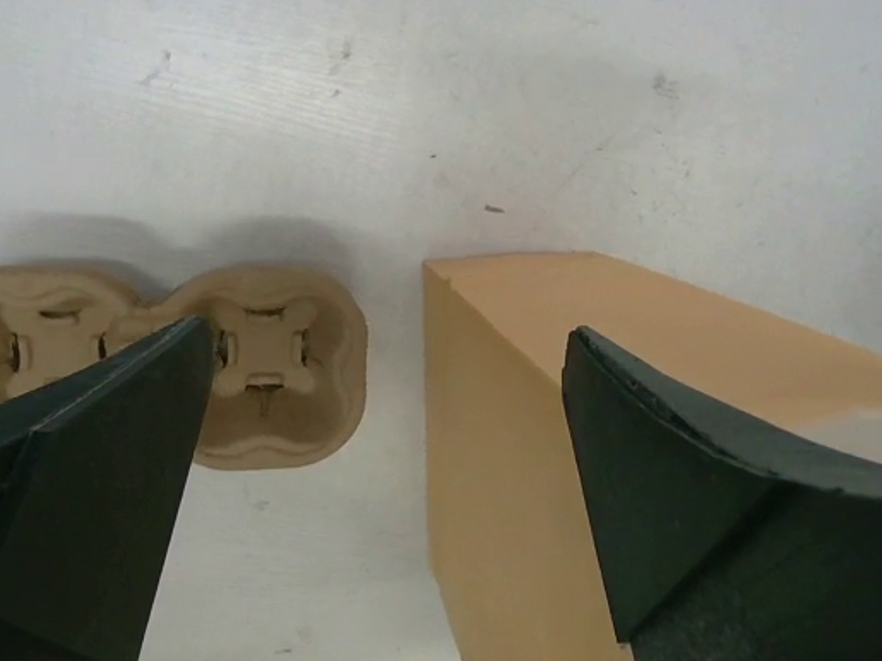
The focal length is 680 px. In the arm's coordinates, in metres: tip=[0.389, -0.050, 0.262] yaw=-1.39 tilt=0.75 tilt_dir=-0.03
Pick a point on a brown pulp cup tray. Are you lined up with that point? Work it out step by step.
Brown pulp cup tray: at (2, 331)
Spot straight below the gripper: (322, 225)
Gap right in the image: about -0.168 m
Gap up in the image: about -0.052 m
Image right, in the arm's axes = (cos(yaw), sin(yaw)) = (cos(-1.39), sin(-1.39)) = (0.180, -0.984)
Image up, in the arm's axes = (-sin(yaw), cos(yaw)) = (0.984, 0.180)
Move = gap right * image right + gap up * image up = -0.168 * (0.180, -0.984) + (-0.052) * (0.984, 0.180) = (-0.081, 0.156) m
New position = tip + move = (0.389, -0.050) + (-0.081, 0.156) = (0.308, 0.106) m
Length of the move = sqrt((-0.081)^2 + 0.156^2) = 0.176 m
Lined up (within 0.02 m)? 0.176 >= 0.02, so no
